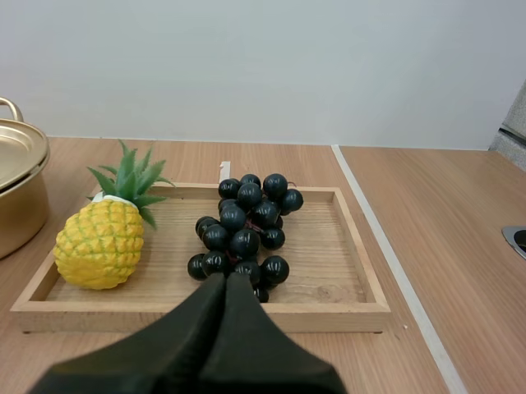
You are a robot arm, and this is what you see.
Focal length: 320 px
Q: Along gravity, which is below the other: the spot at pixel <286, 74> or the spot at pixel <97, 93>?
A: The spot at pixel <97, 93>.
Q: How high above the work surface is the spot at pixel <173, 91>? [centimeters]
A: 7.4cm.
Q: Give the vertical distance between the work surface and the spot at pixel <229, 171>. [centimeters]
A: 0.0cm.
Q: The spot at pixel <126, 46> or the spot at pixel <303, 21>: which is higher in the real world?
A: The spot at pixel <303, 21>.
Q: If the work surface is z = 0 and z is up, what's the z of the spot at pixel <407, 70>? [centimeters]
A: 11.7cm.
